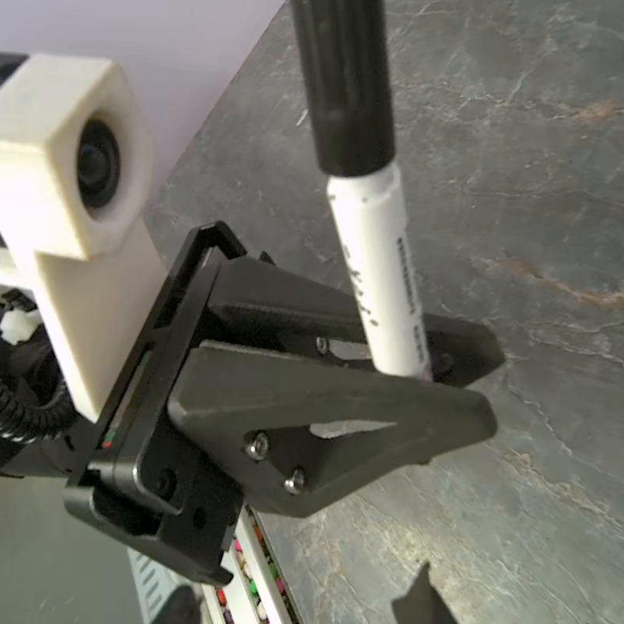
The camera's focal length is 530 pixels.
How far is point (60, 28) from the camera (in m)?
0.57
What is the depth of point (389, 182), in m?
0.09
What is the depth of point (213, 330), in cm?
15.6
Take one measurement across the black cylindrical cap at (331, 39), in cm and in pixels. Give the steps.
Physical size ≈ 1.2 cm
Edges: (297, 43), (384, 35)
Size in the image = √((384 - 297)² + (43 - 35)²) = 87 px
